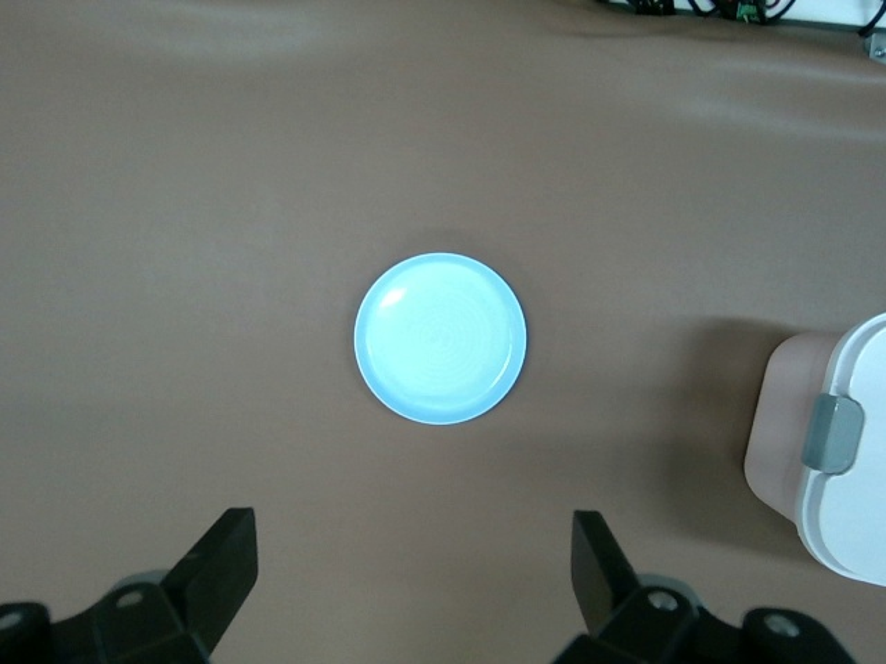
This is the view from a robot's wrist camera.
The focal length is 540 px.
**Question:** How big a vertical shift, in the gripper frame, aims the gripper at the blue plate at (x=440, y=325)? Reply in plain English.
**Answer:** Approximately 3.8 cm up.

**Question:** how much left or right till im lined up with the white container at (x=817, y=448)
Reply in plain English.
**Answer:** My estimate is 32.5 cm right.

**Question:** How far must I translate sideways so my jaws align with the blue plate? Reply in plain English.
**Answer:** 0.2 cm right, roughly.

